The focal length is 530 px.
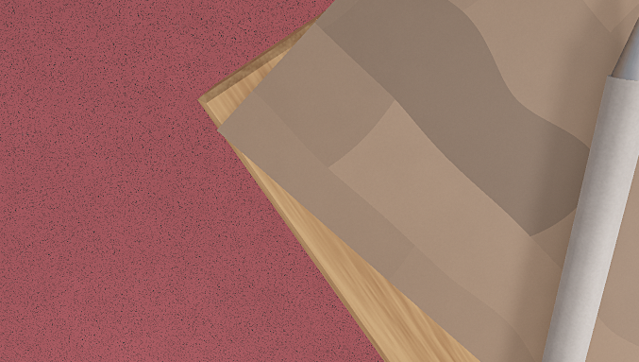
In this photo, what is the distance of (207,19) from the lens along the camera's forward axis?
94.8 cm

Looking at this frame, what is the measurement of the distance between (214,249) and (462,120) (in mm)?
1011

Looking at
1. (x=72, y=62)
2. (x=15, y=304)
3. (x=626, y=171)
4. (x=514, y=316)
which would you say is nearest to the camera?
(x=626, y=171)

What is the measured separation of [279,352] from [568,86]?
113.8cm

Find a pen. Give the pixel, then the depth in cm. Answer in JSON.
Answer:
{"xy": [599, 210], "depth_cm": 13.3}

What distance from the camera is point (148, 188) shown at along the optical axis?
3.463 ft

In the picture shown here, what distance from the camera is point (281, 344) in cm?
117.9

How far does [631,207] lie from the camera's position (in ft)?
0.473

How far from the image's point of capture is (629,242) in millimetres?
147

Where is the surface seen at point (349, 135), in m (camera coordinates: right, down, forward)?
(0.008, -0.012, 0.137)

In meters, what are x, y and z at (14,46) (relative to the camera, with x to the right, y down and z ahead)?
(-0.562, -0.247, 0.962)

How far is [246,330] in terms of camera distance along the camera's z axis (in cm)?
116.6

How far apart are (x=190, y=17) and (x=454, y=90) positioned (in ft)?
2.949

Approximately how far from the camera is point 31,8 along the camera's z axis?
0.940 metres

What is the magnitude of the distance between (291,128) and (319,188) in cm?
1.8

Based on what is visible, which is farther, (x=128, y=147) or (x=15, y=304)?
(x=15, y=304)

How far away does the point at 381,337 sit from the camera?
0.158 meters
